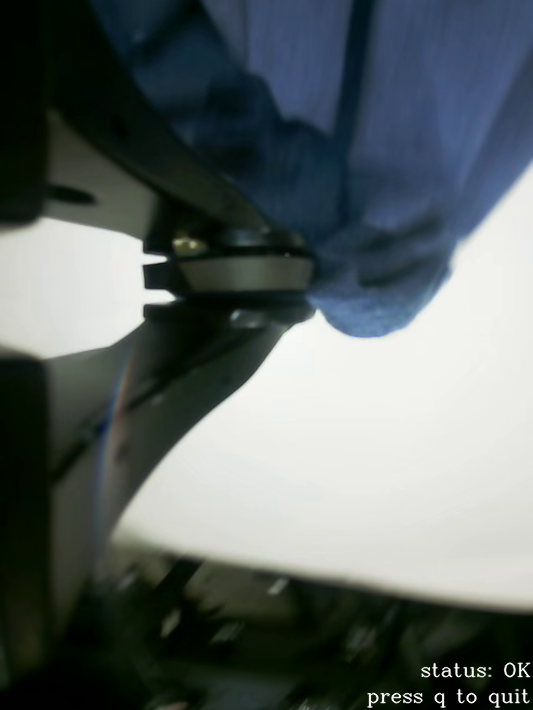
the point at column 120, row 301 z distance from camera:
22.6 cm
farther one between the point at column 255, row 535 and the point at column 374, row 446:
the point at column 255, row 535
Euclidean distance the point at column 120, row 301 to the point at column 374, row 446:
20.9 cm
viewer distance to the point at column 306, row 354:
24.6 cm
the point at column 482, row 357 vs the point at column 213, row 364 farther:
the point at column 482, row 357
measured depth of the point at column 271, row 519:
41.4 cm
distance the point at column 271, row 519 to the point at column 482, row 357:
26.4 cm
